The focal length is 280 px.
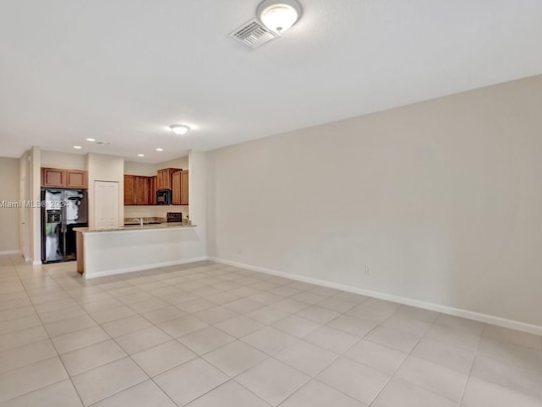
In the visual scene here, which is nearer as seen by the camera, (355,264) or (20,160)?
(355,264)

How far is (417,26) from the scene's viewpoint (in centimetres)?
216

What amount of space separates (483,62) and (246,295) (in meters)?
3.89

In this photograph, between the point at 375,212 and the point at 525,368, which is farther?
the point at 375,212

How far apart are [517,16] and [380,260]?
2.91 m

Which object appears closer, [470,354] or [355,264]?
[470,354]

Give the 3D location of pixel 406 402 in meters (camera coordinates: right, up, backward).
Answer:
(0.92, -1.36, -1.94)

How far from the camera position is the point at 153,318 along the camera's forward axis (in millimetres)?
3227

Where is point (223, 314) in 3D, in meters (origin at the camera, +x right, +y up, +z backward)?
(-0.59, -1.37, -3.38)

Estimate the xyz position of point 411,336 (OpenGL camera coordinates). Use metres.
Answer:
(1.43, -1.37, -2.91)

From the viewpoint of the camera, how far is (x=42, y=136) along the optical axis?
16.8ft

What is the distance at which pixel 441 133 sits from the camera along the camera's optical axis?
11.7ft

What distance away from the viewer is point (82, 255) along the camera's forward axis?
5.13m

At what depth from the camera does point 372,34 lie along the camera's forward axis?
88.2 inches

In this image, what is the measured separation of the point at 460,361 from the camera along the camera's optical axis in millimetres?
2469

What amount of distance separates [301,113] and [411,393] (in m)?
3.48

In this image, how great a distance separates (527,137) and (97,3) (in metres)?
4.11

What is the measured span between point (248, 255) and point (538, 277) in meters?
4.35

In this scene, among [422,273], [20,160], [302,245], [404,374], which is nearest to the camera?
[404,374]

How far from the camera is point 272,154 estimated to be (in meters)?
5.41

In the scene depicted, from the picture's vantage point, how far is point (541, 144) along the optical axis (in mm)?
2999

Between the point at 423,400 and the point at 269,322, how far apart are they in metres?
1.63

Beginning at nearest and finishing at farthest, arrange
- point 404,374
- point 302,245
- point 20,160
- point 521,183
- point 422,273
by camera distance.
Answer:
point 404,374, point 521,183, point 422,273, point 302,245, point 20,160
